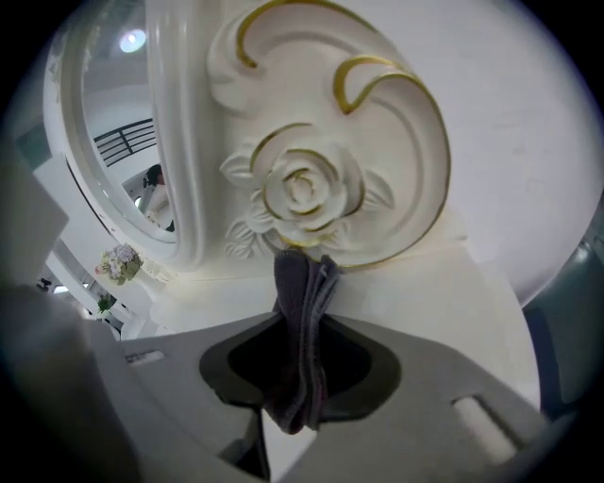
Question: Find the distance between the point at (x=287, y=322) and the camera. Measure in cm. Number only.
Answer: 9.4

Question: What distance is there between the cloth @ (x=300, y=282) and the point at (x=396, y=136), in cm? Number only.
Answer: 10.5

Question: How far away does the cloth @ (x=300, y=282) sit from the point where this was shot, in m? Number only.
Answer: 0.101

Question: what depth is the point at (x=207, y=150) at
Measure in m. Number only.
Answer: 0.072

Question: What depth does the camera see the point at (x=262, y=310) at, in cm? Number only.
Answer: 15.5

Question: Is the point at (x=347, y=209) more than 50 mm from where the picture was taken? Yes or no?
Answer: Yes

